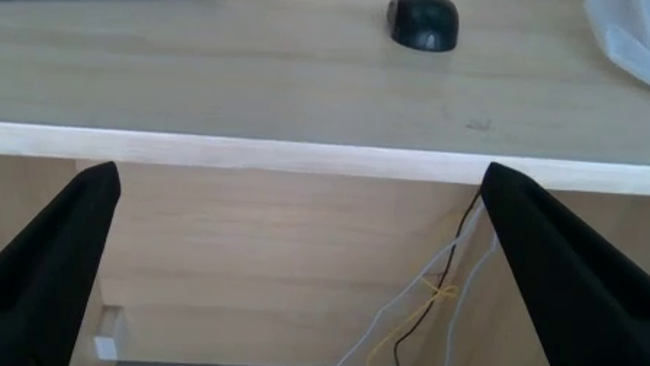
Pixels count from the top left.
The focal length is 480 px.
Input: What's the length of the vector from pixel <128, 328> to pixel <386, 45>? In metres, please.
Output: 0.936 m
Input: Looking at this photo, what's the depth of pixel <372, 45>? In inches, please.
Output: 14.2 in
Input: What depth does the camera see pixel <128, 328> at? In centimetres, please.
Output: 102.3 cm
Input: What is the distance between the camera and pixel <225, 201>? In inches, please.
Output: 32.2 in
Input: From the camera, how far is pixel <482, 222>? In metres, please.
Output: 0.870 m
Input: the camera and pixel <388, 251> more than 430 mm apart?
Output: yep
